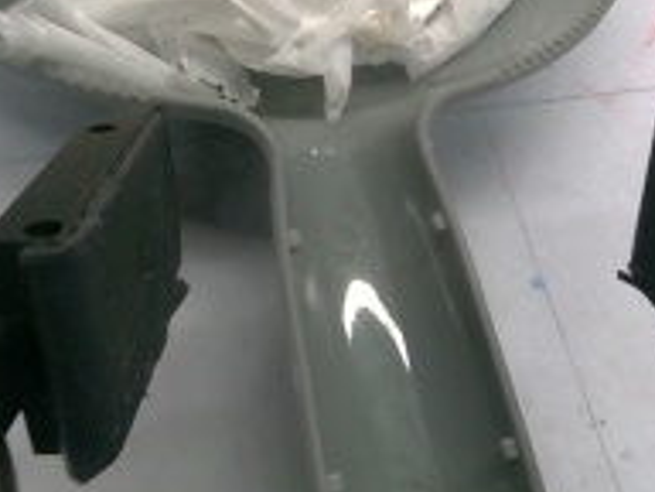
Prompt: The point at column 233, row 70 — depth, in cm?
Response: Roughly 11.7 cm.

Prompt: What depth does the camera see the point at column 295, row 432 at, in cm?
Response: Roughly 12.9 cm.

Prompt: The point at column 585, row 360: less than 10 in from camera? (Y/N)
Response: Y

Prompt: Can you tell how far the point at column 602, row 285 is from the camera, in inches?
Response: The point at column 602, row 285 sits about 5.8 in away.

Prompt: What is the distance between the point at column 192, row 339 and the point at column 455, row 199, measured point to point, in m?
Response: 0.059 m or so.

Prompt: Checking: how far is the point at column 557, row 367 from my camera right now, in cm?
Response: It's 14.0 cm away.

